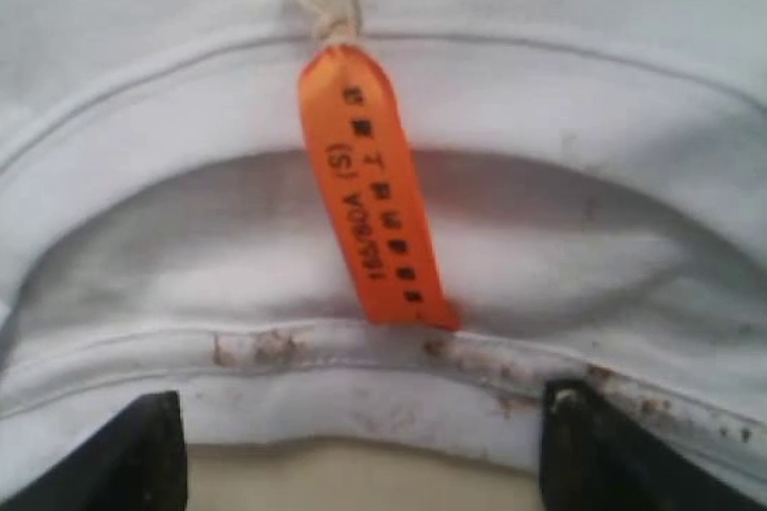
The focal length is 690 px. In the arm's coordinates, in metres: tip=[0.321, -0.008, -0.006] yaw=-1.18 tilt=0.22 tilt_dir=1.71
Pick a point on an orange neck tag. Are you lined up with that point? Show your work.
Orange neck tag: at (376, 203)
Where the gripper would land: (373, 411)
Gap right in the picture ≈ 0.002 m
Gap up in the picture ≈ 0.041 m
Picture right, in the arm's axes = (cos(yaw), sin(yaw)) = (cos(-1.18), sin(-1.18)) = (0.381, -0.925)
Picture up, in the arm's axes = (-sin(yaw), cos(yaw)) = (0.925, 0.381)
Move = gap right × picture right + gap up × picture up = 0.002 × (0.381, -0.925) + 0.041 × (0.925, 0.381) = (0.039, 0.014) m
Goal = tip + move = (0.321, -0.008) + (0.039, 0.014) = (0.360, 0.006) m
Distance to move = √(0.039² + 0.014²) = 0.041 m
Lined up (within 0.02 m)? 0.041 ≥ 0.02, so no
